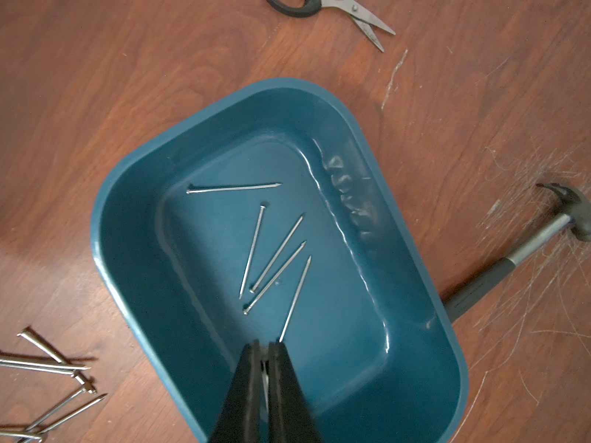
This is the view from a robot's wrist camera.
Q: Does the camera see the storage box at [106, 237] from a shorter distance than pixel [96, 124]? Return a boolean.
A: True
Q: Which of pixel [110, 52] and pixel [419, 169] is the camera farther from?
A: Pixel [419, 169].
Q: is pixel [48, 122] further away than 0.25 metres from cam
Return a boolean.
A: False
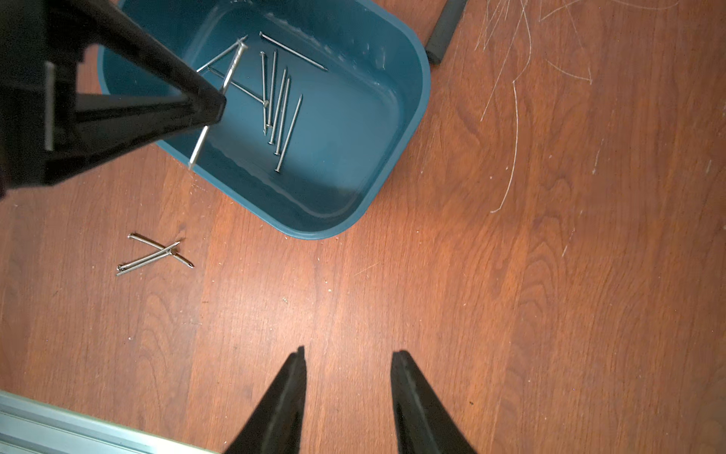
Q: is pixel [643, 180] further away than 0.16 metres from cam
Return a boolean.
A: True
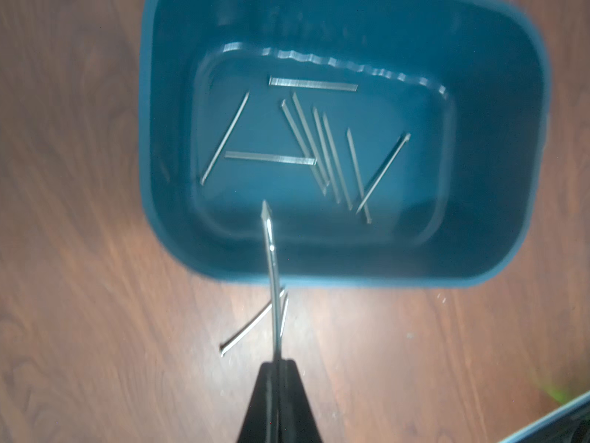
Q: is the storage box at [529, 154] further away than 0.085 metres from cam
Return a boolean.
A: True
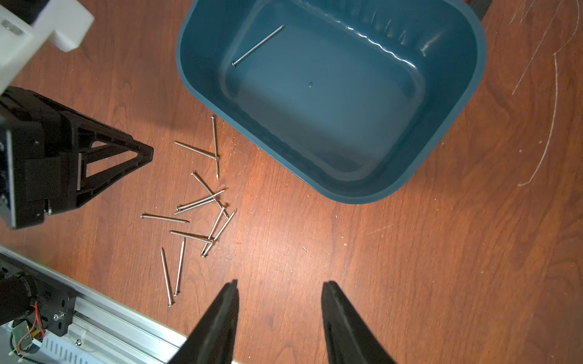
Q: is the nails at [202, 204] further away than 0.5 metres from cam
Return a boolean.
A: False
